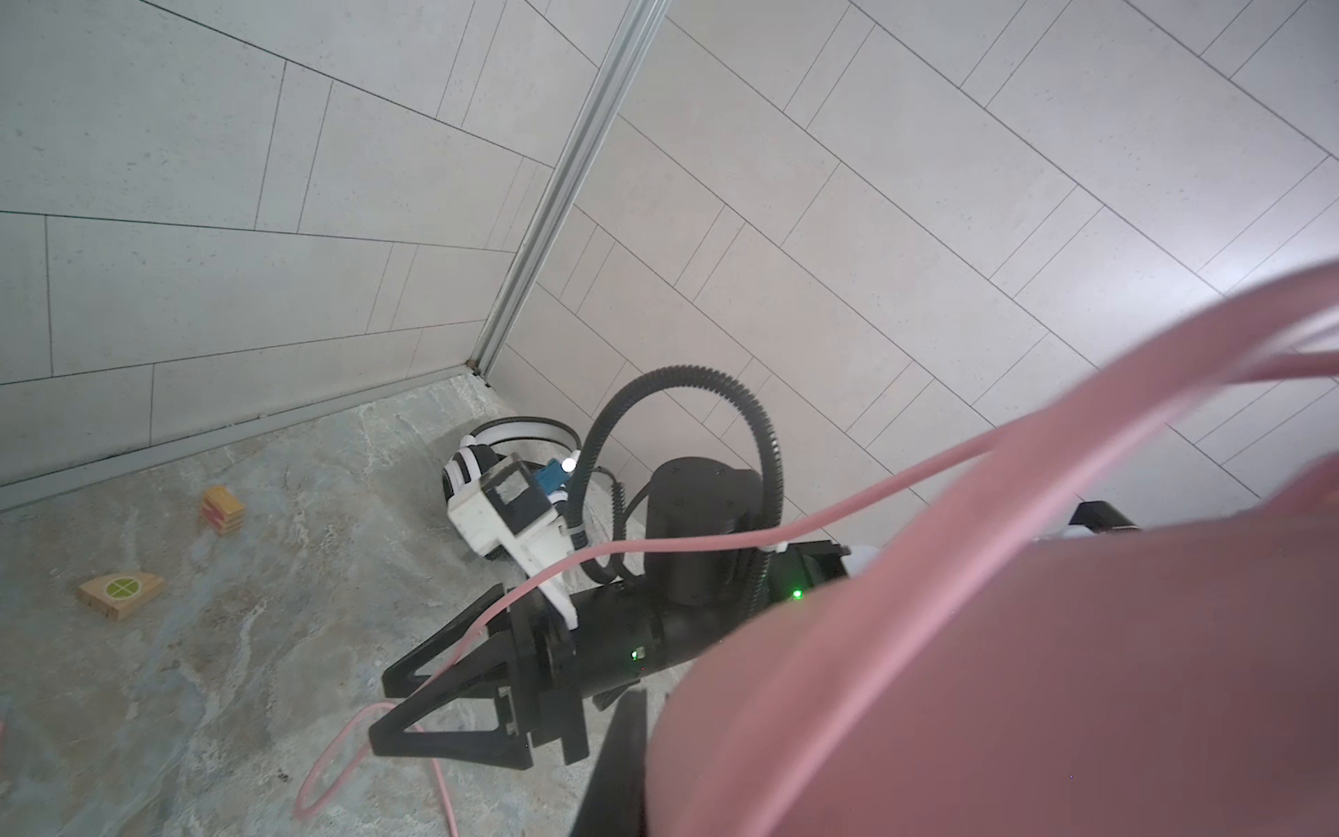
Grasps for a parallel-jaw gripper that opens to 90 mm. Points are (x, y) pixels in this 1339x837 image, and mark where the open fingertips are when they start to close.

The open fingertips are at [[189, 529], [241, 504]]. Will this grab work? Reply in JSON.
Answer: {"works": true}

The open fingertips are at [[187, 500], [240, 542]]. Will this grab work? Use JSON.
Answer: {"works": true}

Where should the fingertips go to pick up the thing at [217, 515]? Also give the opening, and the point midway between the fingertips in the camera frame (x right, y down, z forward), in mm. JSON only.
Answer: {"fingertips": [[190, 528], [248, 511]], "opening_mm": 41, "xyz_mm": [-371, 59, 407]}

